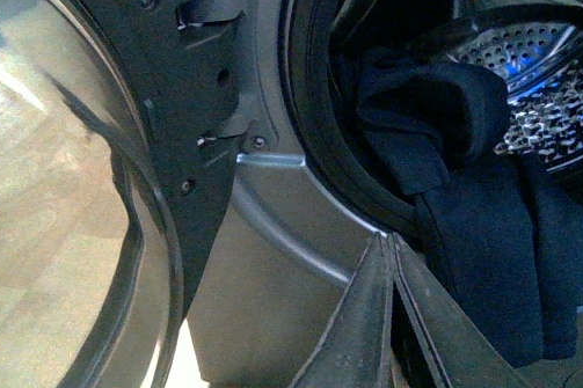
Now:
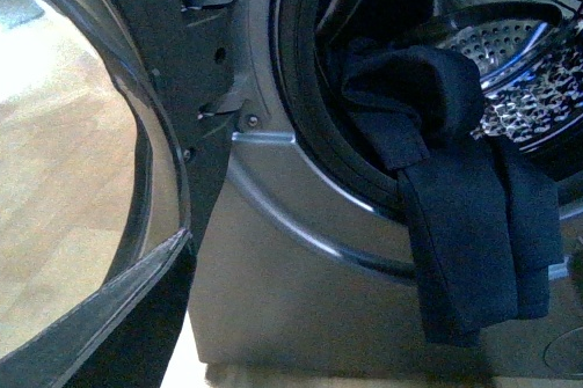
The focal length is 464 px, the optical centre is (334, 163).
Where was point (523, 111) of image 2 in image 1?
[546, 121]
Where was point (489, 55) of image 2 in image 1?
[511, 58]
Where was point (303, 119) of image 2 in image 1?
[313, 140]
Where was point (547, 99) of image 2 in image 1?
[573, 108]
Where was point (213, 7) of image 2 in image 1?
[216, 24]
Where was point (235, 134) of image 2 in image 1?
[240, 156]
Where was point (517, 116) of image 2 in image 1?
[540, 126]
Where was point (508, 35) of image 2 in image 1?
[532, 38]
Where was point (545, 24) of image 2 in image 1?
[572, 28]
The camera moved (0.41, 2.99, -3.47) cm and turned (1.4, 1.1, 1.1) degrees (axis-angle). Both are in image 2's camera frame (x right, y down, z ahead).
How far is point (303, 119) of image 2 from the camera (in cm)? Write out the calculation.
Same point in image 1: (313, 140)
Lens distortion: small
Corrected for the turn = (313, 140) rotated by (-1.4, -1.1, -1.1) degrees = (304, 152)
Parallax in y = 152 - 119 = 33 px
Pixels from centre = 152 - 163 = -11 px
Depth = (focal length × move down - pixels from centre × move ahead) / parallax = (464 × 2.99 - (-11) × (-3.47)) / 33 = (1387.36 - 38.17) / 33 = 1349.19 / 33 = 40.9 cm
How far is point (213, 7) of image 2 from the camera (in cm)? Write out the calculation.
Same point in image 1: (216, 24)
Lens distortion: small
Corrected for the turn = (216, 24) rotated by (-1.4, -1.1, -1.1) degrees = (205, 38)
Parallax in y = 38 - 7 = 31 px
Pixels from centre = 38 - 163 = -125 px
Depth = (focal length × move down - pixels from centre × move ahead) / parallax = (464 × 2.99 - (-125) × (-3.47)) / 31 = (1387.36 - 433.75) / 31 = 953.61 / 31 = 30.8 cm
